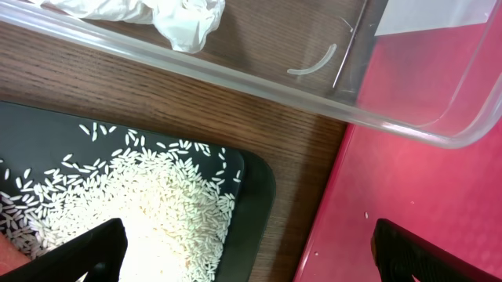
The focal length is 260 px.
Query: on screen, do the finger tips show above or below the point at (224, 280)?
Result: above
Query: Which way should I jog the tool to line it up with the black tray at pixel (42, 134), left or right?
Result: left
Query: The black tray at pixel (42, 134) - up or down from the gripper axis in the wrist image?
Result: up
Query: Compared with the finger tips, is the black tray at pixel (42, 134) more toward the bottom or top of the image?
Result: top
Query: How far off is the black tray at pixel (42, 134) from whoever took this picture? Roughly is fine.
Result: 0.15 m
